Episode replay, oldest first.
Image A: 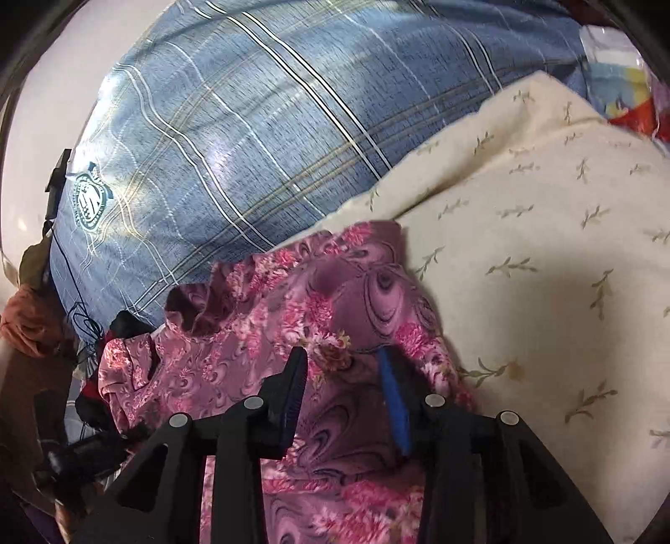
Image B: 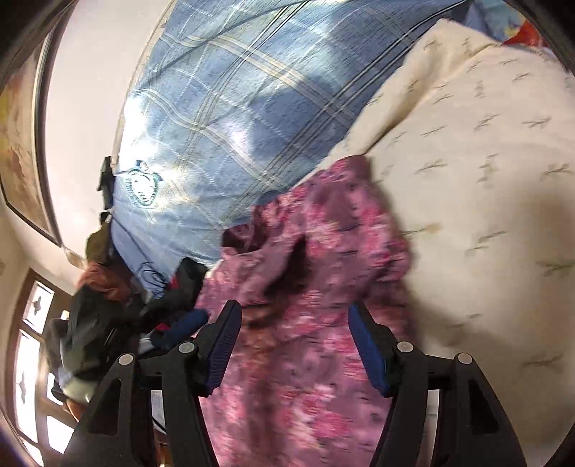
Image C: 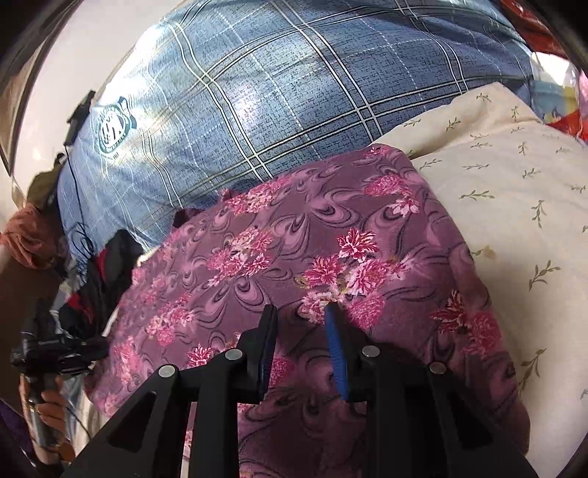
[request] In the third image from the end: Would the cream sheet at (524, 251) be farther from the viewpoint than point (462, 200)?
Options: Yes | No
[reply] No
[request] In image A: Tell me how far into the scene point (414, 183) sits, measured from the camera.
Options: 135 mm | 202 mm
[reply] 202 mm
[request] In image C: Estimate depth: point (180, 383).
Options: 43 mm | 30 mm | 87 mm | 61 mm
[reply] 61 mm
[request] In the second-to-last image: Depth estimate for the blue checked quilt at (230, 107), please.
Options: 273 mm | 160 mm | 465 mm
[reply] 273 mm
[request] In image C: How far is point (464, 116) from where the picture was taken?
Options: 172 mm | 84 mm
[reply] 172 mm
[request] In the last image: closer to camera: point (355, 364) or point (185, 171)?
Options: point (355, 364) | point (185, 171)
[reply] point (355, 364)
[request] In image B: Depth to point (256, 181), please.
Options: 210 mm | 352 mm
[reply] 352 mm
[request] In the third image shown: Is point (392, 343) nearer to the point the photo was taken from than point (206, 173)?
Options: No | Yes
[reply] Yes
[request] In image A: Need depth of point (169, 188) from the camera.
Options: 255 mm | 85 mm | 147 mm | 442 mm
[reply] 255 mm
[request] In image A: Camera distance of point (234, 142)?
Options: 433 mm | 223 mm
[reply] 223 mm
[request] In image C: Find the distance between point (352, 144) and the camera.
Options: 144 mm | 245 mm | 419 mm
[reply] 245 mm
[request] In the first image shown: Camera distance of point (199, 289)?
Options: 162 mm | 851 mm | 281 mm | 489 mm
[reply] 281 mm
